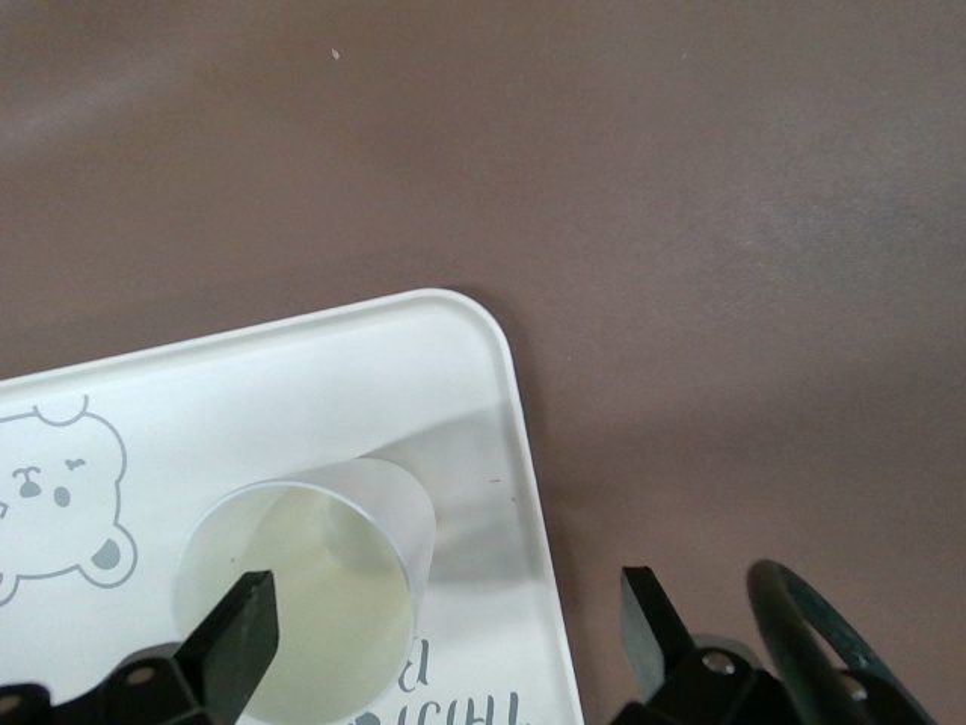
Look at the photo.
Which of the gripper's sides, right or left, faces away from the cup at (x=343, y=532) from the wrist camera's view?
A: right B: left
A
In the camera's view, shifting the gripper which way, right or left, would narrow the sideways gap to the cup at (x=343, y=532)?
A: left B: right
A
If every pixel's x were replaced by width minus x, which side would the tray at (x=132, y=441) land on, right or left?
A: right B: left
A
